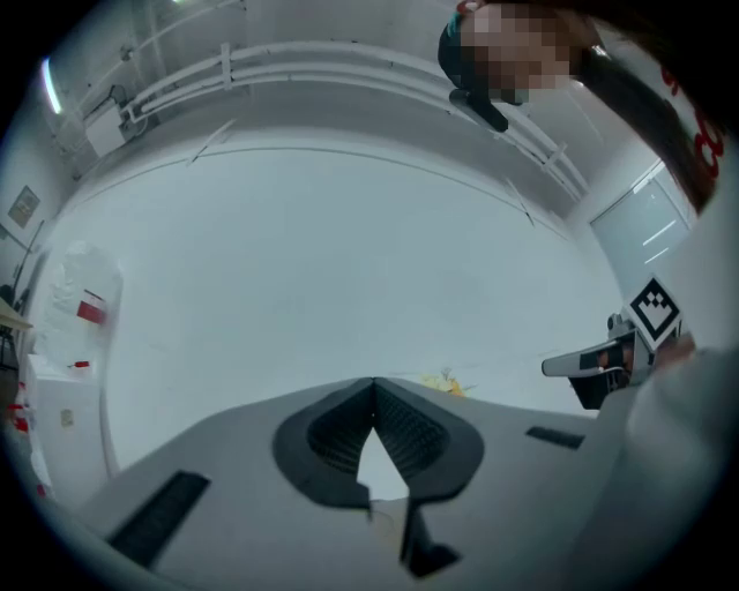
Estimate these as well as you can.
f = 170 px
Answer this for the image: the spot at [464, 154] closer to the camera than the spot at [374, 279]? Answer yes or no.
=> No.
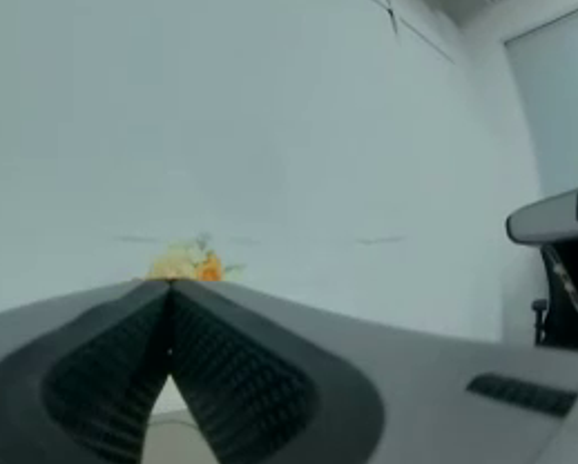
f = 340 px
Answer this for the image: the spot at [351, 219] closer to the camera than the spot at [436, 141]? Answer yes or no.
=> Yes.
